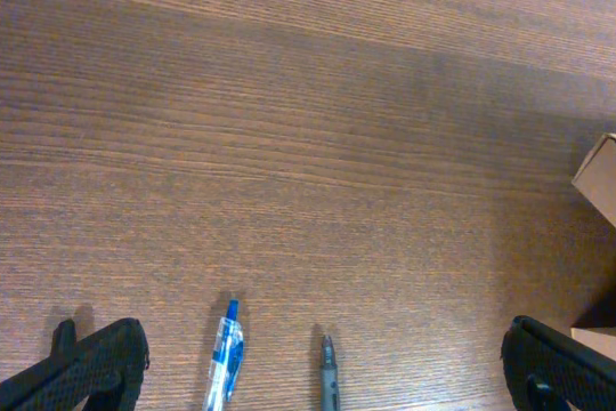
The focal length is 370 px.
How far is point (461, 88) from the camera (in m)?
0.27
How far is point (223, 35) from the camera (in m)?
0.24
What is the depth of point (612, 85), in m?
0.30
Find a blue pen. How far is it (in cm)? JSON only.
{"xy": [229, 338], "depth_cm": 20.4}
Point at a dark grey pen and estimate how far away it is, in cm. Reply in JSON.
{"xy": [331, 387], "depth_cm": 21.5}
